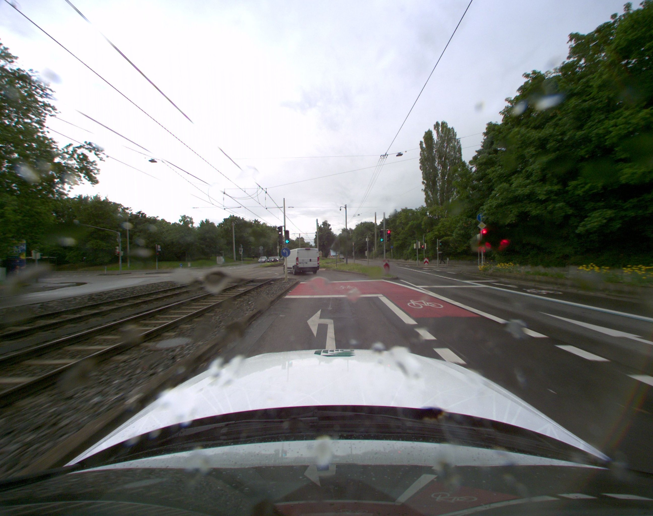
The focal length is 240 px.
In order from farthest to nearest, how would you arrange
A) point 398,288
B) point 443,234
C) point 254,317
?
1. point 443,234
2. point 398,288
3. point 254,317

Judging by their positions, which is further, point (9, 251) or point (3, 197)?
point (9, 251)

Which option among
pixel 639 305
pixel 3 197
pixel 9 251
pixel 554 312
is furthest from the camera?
pixel 9 251

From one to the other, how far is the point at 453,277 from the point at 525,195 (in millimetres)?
5940

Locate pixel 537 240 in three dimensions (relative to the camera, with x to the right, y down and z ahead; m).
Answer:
(14.07, -1.08, 16.64)

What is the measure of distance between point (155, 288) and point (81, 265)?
164 feet

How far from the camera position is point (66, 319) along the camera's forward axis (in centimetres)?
740

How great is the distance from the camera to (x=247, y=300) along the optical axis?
29.0 feet

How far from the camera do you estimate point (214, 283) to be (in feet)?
51.5

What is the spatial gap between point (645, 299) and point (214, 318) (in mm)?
12692

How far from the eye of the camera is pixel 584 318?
567cm

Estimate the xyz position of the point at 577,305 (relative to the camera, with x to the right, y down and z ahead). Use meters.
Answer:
(7.08, 1.40, 7.03)

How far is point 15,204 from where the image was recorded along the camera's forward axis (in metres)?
13.9

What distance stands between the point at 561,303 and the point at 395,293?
16.2 ft

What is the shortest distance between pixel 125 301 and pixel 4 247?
46.4ft

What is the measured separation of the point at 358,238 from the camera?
2906 inches

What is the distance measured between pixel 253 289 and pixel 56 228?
1513 cm

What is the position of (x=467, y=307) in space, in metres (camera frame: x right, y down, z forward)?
(3.95, 1.44, 7.06)

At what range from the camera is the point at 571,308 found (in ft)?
21.9

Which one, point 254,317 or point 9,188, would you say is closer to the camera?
point 254,317

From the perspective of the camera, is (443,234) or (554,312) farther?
(443,234)

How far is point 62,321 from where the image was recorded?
662 cm

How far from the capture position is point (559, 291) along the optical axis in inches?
384
